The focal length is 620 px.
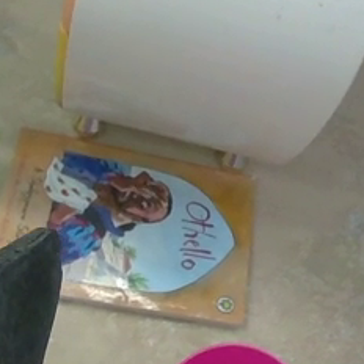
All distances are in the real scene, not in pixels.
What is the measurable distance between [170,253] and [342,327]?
0.15 metres

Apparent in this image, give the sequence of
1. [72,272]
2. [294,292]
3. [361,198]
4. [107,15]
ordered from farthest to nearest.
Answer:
[361,198] > [294,292] > [72,272] > [107,15]

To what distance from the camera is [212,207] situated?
51.0 centimetres

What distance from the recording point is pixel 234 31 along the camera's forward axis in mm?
341

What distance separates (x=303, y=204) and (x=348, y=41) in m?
0.22

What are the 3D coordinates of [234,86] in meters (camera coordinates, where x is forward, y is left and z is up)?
(0.371, -0.032, 0.057)

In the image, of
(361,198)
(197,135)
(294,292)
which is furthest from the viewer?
(361,198)

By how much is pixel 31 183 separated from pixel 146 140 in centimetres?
10.0

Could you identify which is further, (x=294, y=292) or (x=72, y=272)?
(x=294, y=292)

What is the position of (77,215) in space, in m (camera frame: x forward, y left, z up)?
(0.486, 0.079, -0.026)

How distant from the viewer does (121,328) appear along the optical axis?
46.7cm

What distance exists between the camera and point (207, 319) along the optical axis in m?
0.47

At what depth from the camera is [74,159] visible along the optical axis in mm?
506

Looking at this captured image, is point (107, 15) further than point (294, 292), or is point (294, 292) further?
point (294, 292)

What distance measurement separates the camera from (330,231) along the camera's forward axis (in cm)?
53.0

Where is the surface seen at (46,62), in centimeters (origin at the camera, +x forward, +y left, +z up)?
(54.1, 11.6, 10.3)

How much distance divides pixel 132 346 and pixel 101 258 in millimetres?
69

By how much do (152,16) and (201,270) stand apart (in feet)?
0.72

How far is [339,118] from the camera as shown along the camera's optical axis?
57.8 centimetres

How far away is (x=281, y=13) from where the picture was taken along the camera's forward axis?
1.094 feet

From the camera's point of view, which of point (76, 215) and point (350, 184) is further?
point (350, 184)

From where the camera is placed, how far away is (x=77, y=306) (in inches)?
18.41

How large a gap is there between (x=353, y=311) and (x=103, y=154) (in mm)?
245
